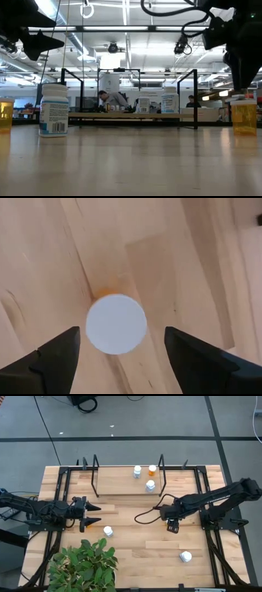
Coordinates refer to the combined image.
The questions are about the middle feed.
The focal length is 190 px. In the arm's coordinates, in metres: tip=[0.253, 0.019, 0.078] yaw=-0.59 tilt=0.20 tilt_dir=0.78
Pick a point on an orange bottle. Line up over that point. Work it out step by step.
Orange bottle: at (116, 323)
Where the gripper would land: (120, 320)
Gap right in the image ≈ -0.002 m
Gap up in the image ≈ -0.003 m
Image right, in the arm's axes = (cos(yaw), sin(yaw)) = (cos(-0.59), sin(-0.59)) = (0.831, -0.556)
Image up, in the arm's axes = (-sin(yaw), cos(yaw)) = (0.556, 0.831)
Move = gap right * image right + gap up * image up = -0.002 * (0.831, -0.556) + (-0.003) * (0.556, 0.831) = (-0.003, -0.001) m
Goal = tip + move = (0.253, 0.019) + (-0.003, -0.001) = (0.250, 0.018) m
Distance to move = sqrt((-0.003)^2 + (-0.001)^2) = 0.003 m
Lined up before moving (within 0.02 m)? 0.003 < 0.02, so yes
